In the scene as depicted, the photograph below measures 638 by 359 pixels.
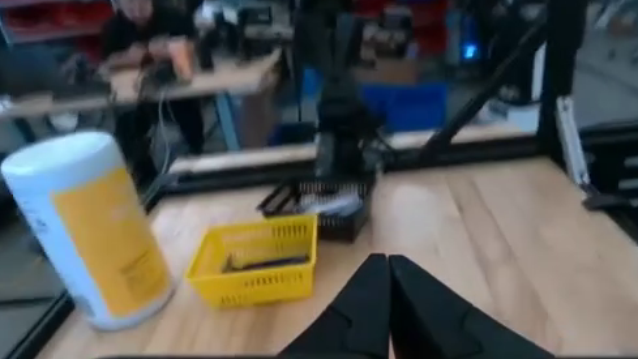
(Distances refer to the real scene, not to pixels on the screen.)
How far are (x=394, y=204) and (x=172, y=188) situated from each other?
42.5 centimetres

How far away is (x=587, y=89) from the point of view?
342.9 centimetres

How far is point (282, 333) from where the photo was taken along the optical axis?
458 mm

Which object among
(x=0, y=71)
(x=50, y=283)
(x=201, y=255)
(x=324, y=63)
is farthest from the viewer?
(x=0, y=71)

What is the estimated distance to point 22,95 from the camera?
230.6 cm

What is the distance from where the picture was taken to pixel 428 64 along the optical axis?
4.04 meters

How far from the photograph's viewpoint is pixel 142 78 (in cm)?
216.8

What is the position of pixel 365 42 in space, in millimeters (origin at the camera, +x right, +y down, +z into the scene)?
(52, -149, 466)

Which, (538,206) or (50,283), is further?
(50,283)

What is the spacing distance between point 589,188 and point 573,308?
274 millimetres

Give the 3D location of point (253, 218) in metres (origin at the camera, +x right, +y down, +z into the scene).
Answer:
(-0.105, 0.065, 0.700)

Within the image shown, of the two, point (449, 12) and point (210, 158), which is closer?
point (210, 158)

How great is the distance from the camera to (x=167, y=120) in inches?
91.58

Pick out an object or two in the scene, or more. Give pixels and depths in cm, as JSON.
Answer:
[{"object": "white cap", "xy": [58, 157], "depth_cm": 44.3}]

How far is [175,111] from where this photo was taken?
90.98 inches

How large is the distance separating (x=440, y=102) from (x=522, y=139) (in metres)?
2.67

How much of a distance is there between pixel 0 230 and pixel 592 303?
3.27 metres

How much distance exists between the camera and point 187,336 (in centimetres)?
48.0
